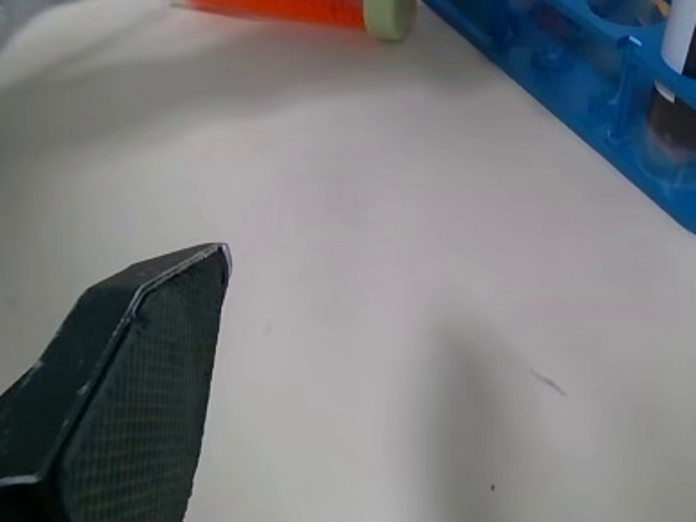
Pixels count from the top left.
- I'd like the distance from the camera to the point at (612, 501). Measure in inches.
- 6.1 inches.
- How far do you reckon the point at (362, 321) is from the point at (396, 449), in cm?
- 3.9 centimeters.
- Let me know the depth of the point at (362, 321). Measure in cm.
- 19.7 centimeters.
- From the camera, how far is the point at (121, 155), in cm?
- 25.5 centimeters.
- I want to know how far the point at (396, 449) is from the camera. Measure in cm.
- 17.0 centimeters.
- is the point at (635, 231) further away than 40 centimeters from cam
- No.
